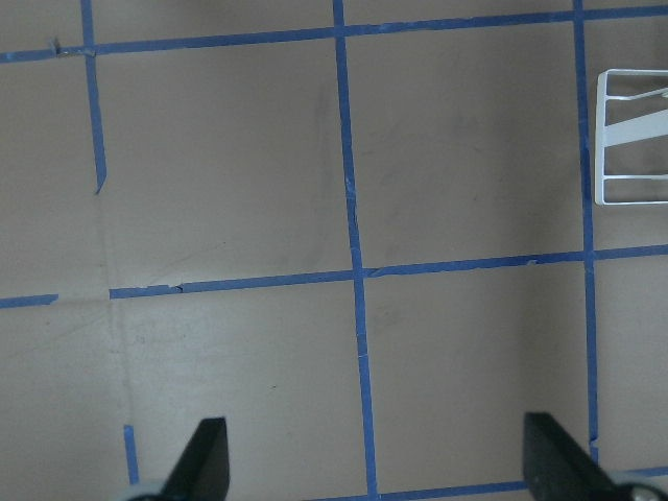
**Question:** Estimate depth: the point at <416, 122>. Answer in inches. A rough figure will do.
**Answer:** About 19 in from the camera.

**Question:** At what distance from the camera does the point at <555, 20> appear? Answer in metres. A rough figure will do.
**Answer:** Roughly 0.48 m.

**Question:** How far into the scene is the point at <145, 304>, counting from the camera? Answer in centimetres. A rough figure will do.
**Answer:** Maybe 49 cm.

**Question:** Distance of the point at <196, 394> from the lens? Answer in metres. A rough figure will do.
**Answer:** It's about 0.50 m away.

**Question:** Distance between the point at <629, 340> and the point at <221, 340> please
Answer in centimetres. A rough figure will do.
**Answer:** Close to 42 cm.

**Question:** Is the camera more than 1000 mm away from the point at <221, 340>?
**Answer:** No

